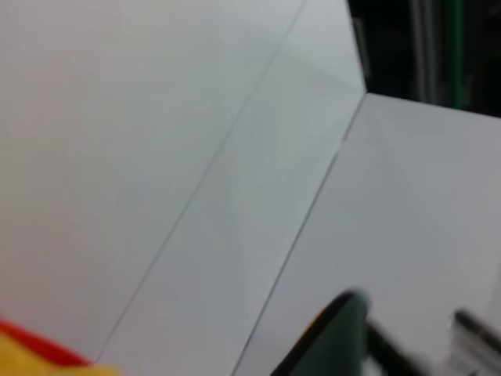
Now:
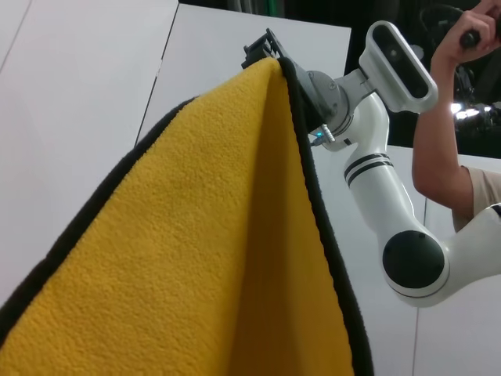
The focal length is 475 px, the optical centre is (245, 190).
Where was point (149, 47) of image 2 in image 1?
[335, 128]
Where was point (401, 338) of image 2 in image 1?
out of view
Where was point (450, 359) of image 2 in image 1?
out of view
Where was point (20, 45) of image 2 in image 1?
[240, 125]
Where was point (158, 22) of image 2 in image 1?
[346, 108]
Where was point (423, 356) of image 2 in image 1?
out of view
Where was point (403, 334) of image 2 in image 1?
out of view
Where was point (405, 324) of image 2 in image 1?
out of view
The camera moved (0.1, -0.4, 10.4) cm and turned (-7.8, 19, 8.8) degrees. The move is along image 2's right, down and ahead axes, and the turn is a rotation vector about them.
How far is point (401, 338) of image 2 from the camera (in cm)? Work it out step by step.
Same point in image 1: out of view, so can't triangulate
Depth by eye ≈ 138.6 cm
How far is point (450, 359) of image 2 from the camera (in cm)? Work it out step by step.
Same point in image 1: out of view, so can't triangulate
Depth by eye ≈ 135.2 cm
